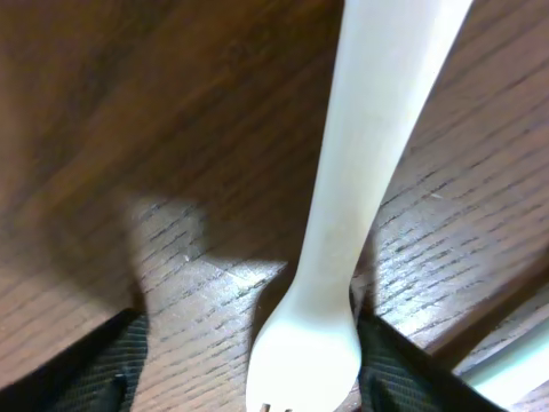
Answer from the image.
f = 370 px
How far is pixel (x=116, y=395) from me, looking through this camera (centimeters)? about 7.9 cm
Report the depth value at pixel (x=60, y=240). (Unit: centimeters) about 8.5 cm
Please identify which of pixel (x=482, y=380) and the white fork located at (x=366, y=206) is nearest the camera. the white fork located at (x=366, y=206)
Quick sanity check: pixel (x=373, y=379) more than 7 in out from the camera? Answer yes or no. no
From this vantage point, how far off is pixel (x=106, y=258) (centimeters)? about 8.7 cm
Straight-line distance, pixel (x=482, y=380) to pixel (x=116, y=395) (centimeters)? about 9.0 cm
